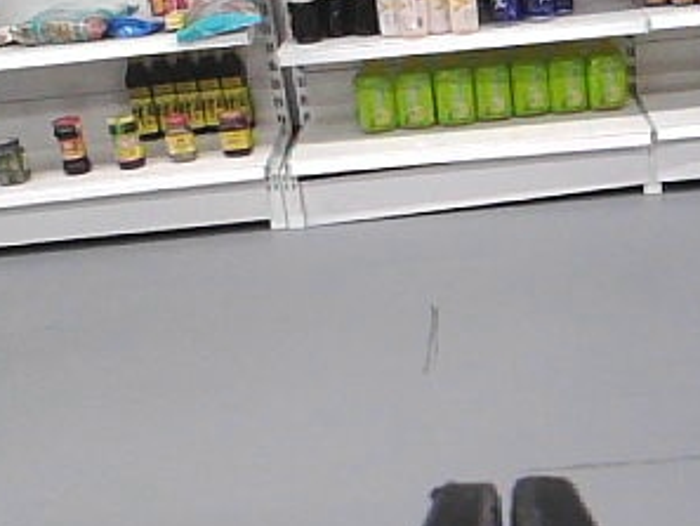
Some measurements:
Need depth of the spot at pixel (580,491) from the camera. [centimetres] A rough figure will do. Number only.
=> 174
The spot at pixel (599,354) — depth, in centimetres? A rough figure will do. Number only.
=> 213
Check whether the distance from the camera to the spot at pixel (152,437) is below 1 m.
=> No
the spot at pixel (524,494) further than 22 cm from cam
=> No
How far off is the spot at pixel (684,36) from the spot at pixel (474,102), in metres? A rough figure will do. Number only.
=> 0.60
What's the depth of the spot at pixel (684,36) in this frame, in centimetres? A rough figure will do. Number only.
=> 304
